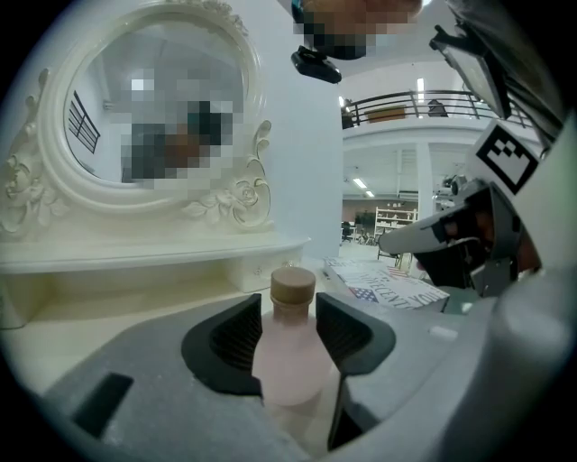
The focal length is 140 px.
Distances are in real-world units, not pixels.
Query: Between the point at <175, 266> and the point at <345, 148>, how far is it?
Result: The distance from the point at <345, 148> to the point at <175, 266> is 365.2cm.
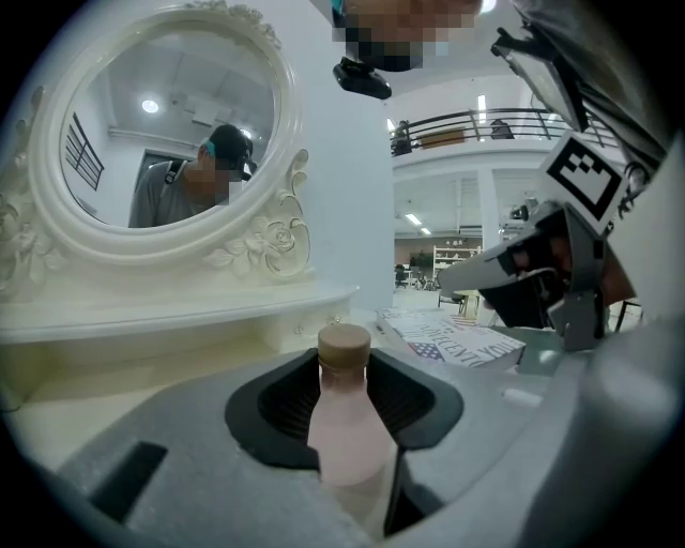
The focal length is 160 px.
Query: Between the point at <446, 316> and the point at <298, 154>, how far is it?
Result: The distance from the point at <298, 154> to the point at <446, 316> is 49.6cm.
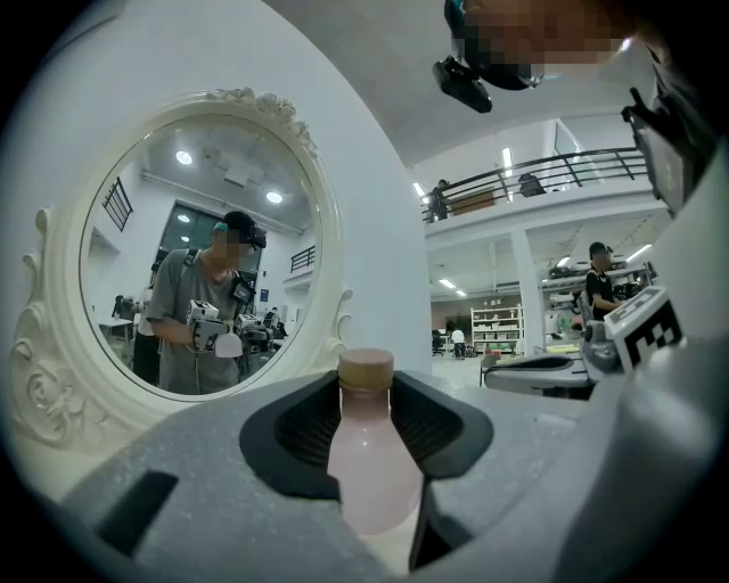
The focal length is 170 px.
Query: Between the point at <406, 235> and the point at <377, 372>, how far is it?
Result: The distance from the point at <377, 372> to the point at <406, 235> is 84.0cm.
